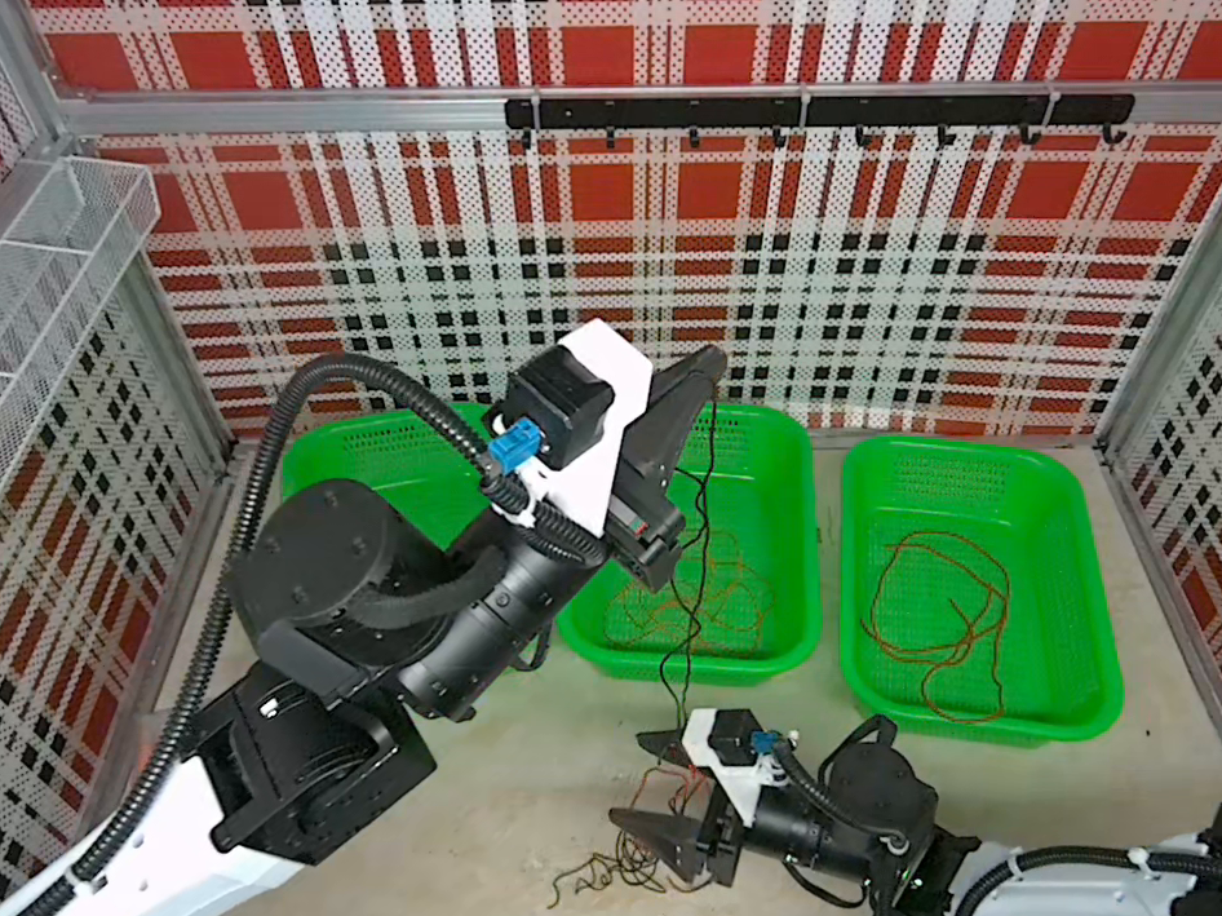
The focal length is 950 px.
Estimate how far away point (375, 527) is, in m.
0.334
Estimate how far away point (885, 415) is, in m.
1.268
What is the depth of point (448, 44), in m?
0.881
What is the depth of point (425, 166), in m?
0.982
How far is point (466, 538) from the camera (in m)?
0.414
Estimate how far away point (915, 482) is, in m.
1.196
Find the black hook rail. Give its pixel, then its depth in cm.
(612, 118), 89.7 cm
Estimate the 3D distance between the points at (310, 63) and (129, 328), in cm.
38.8
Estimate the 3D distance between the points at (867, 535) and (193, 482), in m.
0.865
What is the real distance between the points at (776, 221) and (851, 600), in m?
0.424
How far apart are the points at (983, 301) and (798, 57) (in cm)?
39.2
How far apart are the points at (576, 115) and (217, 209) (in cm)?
41.0
